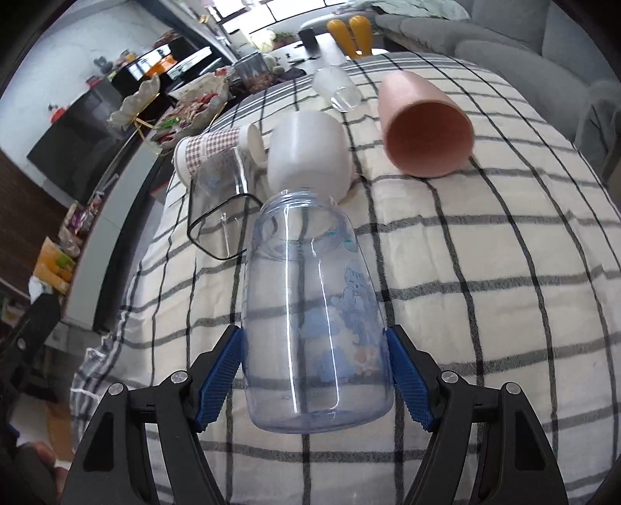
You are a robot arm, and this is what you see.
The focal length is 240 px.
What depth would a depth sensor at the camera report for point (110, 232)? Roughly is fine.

Roughly 108 centimetres

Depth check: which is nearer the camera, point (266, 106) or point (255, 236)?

Point (255, 236)

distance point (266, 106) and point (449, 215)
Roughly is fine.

Roughly 35 centimetres

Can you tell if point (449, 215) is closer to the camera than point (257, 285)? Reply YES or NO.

NO

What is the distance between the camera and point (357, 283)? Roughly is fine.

Roughly 11 centimetres

